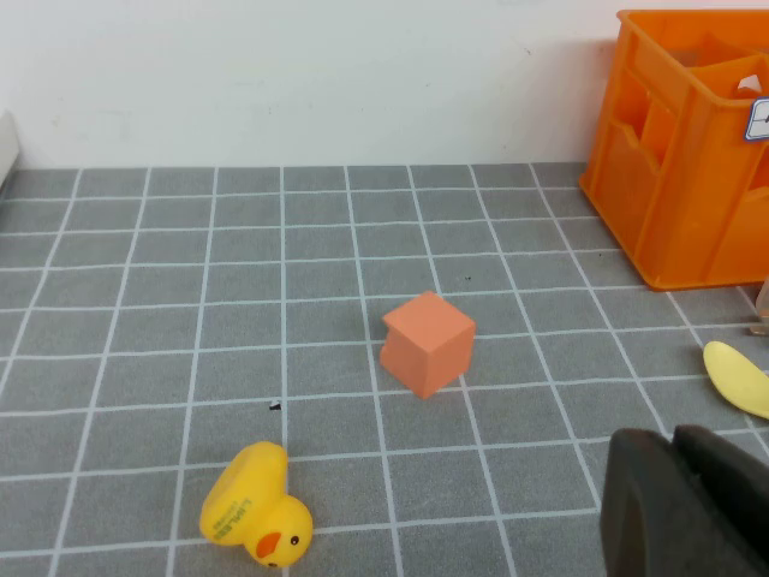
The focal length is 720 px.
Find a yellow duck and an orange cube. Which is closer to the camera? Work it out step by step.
Yellow duck: pixel (249, 511), depth ≈ 29.3 cm
Orange cube: pixel (425, 354), depth ≈ 36.6 cm
Comparison: 29.3 < 36.6
Closer to the camera: yellow duck
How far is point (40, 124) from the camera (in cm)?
52.6
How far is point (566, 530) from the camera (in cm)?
33.3
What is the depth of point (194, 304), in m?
0.439
